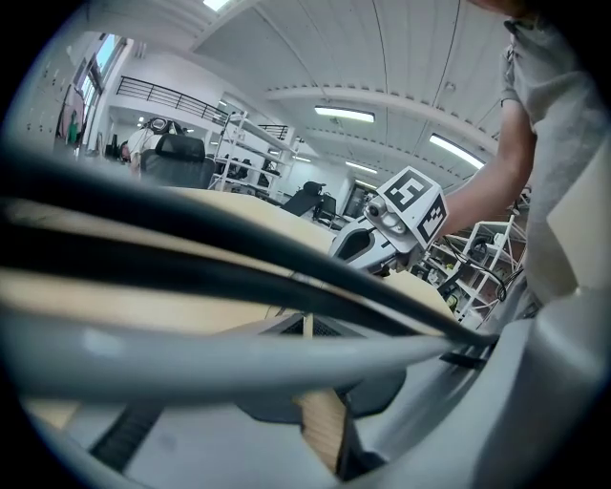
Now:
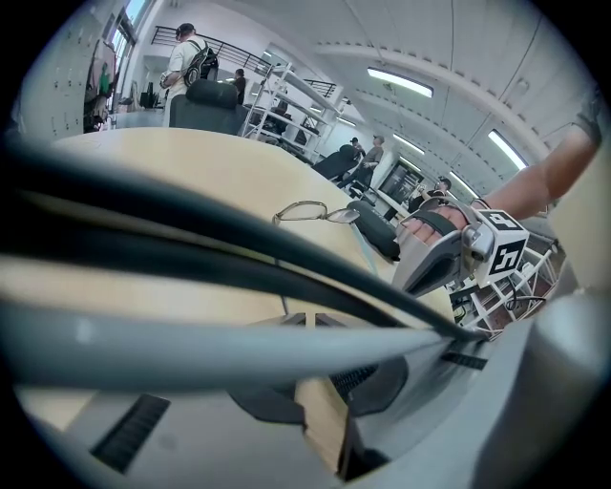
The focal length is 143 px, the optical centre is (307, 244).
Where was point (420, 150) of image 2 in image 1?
[372, 170]
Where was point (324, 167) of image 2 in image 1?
[292, 205]
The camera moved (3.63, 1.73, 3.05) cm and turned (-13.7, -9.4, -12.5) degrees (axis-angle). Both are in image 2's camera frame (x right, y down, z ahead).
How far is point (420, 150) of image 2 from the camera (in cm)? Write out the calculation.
Match in image 1: (372, 170)
Lens distortion: too large to triangulate
Depth ≈ 351.5 cm
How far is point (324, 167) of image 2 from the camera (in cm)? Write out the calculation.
Match in image 1: (292, 205)
Lens distortion: small
Corrected for the turn = (292, 205) rotated by (13.7, 9.4, 12.5) degrees = (329, 165)
Parallax in x = 329 - 324 = 5 px, too small to triangulate
Depth ≈ 141.7 cm
